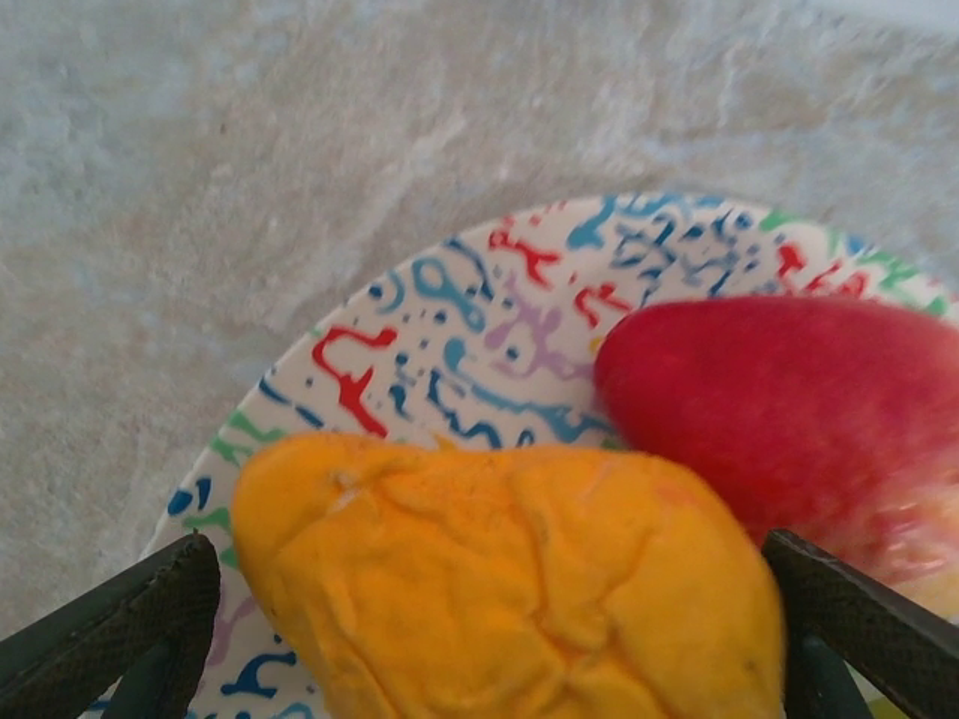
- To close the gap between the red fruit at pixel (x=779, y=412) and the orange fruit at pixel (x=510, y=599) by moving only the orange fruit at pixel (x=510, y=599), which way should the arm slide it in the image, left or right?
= right
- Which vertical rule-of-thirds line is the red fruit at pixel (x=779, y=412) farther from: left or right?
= left
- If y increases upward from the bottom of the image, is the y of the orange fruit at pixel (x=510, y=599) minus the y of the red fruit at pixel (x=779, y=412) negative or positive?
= negative
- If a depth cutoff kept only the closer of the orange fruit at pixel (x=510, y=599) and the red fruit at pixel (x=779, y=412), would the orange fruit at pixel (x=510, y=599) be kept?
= yes
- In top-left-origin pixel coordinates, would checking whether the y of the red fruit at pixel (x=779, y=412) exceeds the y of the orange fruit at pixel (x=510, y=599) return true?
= no
